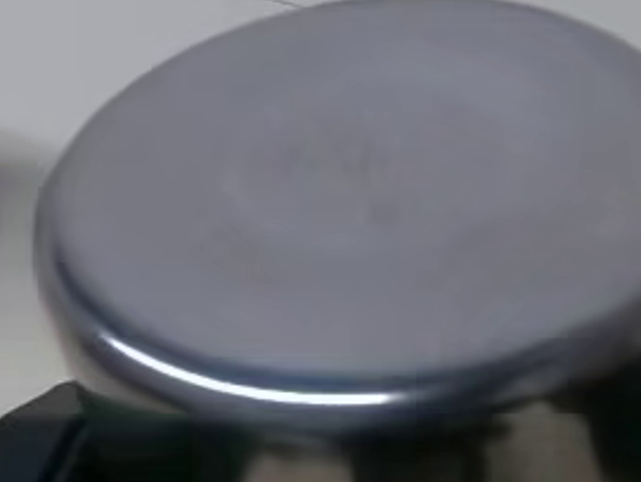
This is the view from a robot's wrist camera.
Operator: From this vantage point, how far off is the point at (223, 126) in inches? Format: JSON
Robot: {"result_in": 3}
Operator: Quick one: depth of the point at (436, 145) in inches? Format: JSON
Robot: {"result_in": 3}
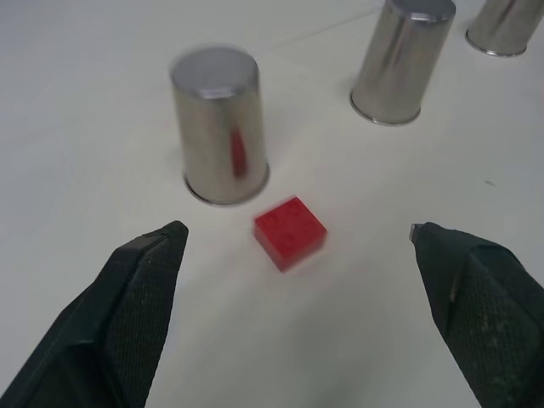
Operator: From this vantage point, how far off is the point at (181, 116) in inches? Format: JSON
Robot: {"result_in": 7}
Operator: Quick one: depth of the point at (465, 272) in inches? Format: JSON
Robot: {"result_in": 3}
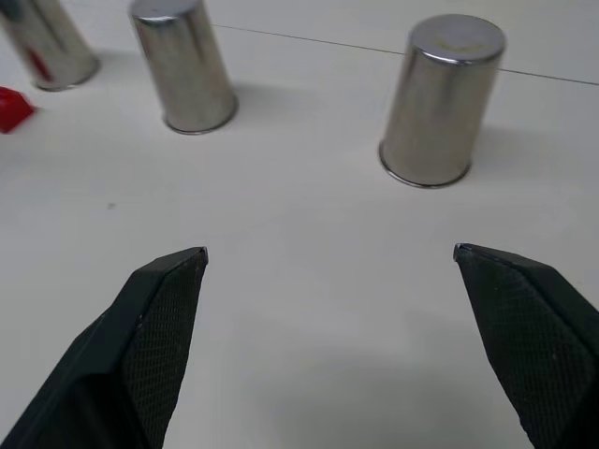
Operator: From this vantage point, how far off is the point at (407, 133) in inches? Format: JSON
Robot: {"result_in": 8}
Operator: Quick one: depth of the point at (158, 416) in inches? Format: JSON
Robot: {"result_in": 3}
